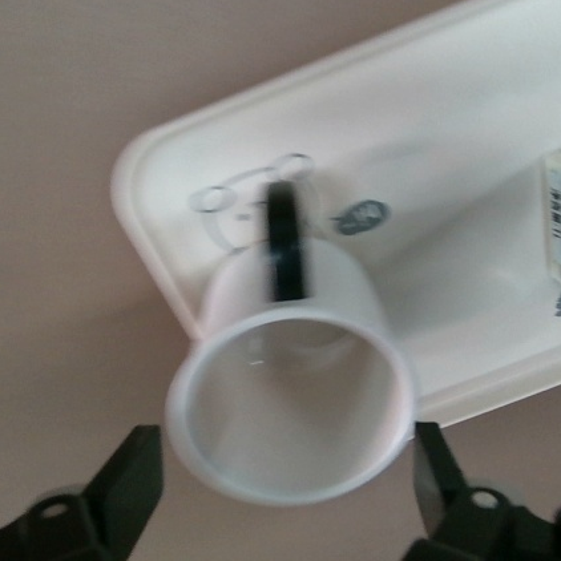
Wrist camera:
Along where the gripper points, the separation between its tips and the white smiley cup is 4.0 inches.
